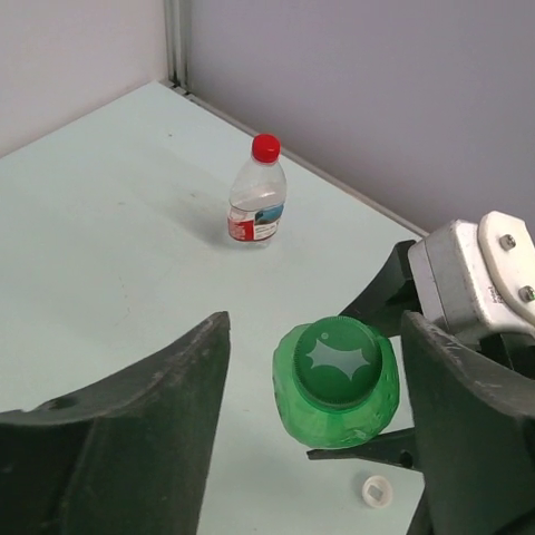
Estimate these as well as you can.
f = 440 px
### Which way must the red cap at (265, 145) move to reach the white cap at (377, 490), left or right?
right

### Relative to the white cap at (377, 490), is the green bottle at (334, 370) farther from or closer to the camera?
closer

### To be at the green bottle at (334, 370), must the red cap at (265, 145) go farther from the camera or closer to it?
closer

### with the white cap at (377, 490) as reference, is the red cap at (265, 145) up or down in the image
up

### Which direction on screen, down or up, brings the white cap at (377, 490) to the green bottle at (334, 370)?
up

